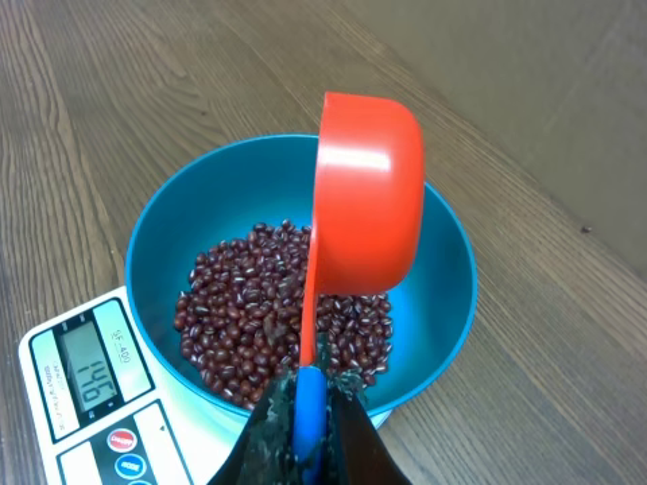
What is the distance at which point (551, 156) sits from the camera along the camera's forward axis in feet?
1.333

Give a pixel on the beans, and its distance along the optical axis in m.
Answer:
[260, 317], 0.235 m

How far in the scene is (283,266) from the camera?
0.266 meters

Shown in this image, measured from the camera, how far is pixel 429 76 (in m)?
0.514

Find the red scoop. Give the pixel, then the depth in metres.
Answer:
(367, 190), 0.108 metres

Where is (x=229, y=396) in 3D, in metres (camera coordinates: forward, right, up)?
(0.211, -0.045, -0.074)

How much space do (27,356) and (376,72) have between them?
0.447 meters

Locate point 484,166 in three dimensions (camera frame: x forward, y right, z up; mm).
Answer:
(436, 161, 76)

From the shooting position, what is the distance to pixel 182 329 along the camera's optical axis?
230 mm

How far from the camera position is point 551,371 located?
0.305 metres

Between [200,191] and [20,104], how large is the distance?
0.942ft

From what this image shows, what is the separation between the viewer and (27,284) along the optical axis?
0.298 m

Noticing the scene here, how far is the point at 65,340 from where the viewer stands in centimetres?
26.0

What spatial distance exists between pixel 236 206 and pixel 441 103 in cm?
31.8

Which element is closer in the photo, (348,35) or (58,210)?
(58,210)

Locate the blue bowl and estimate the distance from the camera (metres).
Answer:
(460, 288), 0.218 metres

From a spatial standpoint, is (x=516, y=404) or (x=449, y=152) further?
(x=449, y=152)

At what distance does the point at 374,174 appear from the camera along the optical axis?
4.27 inches

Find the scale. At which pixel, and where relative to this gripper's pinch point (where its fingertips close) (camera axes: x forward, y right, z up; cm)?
(85, 396), offset (14.7, -13.2, -5.2)

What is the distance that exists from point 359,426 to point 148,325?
0.147 m

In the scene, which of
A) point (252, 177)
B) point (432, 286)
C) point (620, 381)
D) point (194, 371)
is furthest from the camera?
point (620, 381)
